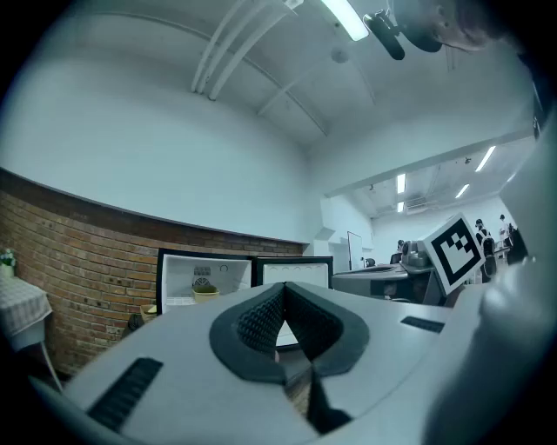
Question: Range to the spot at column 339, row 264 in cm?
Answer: 237.6 cm.

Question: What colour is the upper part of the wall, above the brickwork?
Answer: The upper part of the wall is white, with a slight bluish tint.

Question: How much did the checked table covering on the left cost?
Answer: The photo can't tell us its price.

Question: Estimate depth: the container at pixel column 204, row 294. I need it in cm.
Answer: 48.2 cm.

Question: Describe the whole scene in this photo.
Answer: This is a wide, fisheye view of a large indoor room, with a gripper's dark, textured fingers in the foreground. Behind it are a brick lower wall, dark-framed white panels and a table with a checked covering on the left. On the right, a tilted black-and-white square marker stands out in front of a further area with desks, people and ceiling lights.

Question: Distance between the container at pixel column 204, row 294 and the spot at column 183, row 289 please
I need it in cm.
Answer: 19.0 cm.

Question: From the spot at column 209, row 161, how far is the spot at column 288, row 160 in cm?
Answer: 113.5 cm.

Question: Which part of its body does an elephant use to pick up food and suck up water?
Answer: An elephant uses its trunk.

